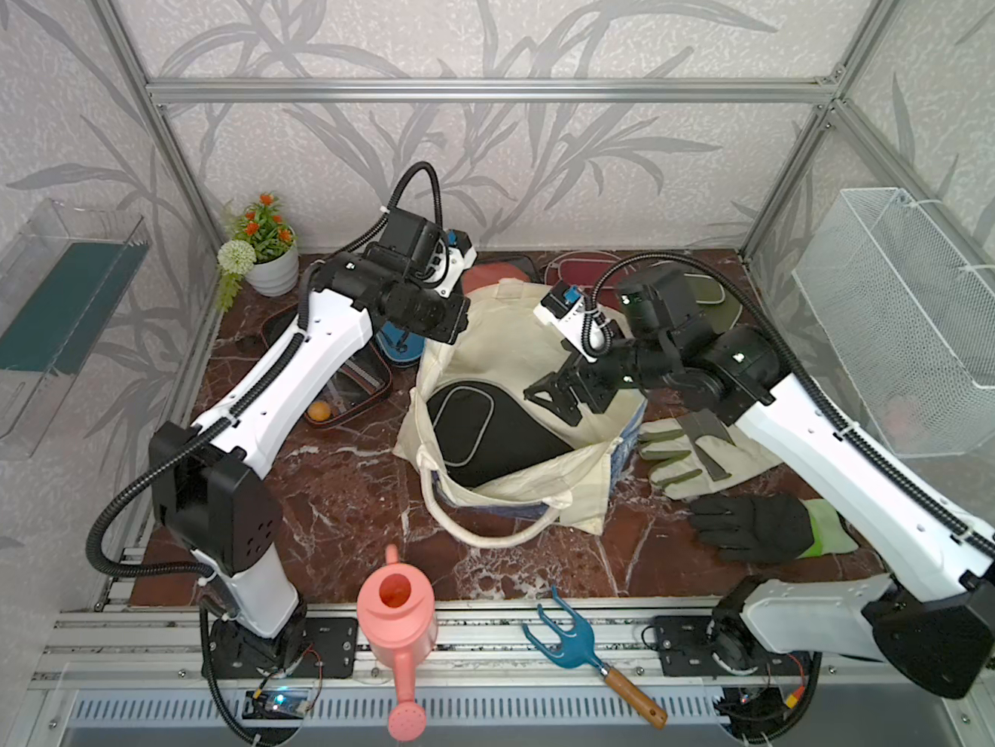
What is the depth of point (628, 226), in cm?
123.6
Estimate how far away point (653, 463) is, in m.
0.92
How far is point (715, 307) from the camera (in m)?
1.12
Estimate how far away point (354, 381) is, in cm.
99.6
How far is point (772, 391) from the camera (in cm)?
47.3
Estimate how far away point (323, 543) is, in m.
0.84
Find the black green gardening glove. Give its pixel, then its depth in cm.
(746, 528), 83.9 cm
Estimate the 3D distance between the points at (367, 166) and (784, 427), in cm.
87.5
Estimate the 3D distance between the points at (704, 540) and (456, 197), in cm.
76.6
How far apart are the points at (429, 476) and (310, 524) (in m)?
0.29
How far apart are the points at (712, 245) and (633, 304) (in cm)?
81.6
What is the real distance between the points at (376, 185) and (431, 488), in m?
0.65
